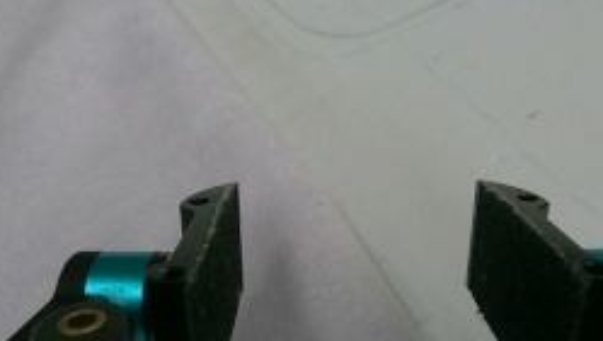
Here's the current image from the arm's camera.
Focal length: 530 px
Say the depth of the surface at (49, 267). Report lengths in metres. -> Estimated at 0.141 metres.
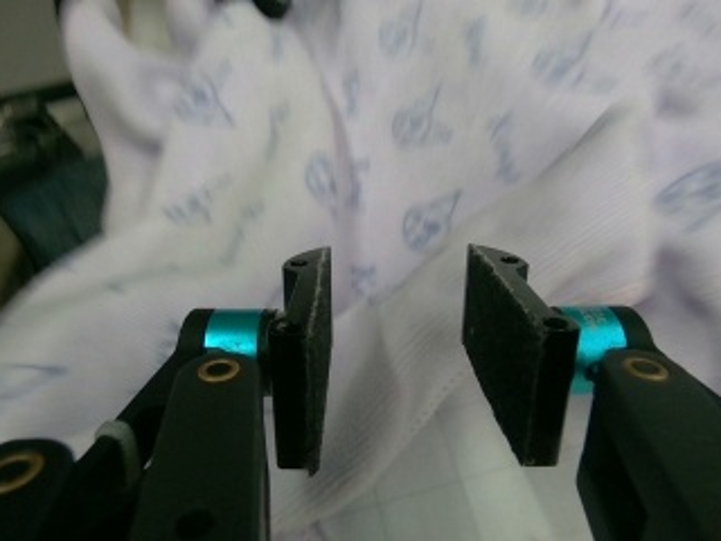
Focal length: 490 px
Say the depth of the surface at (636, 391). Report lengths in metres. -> Estimated at 0.063 metres.
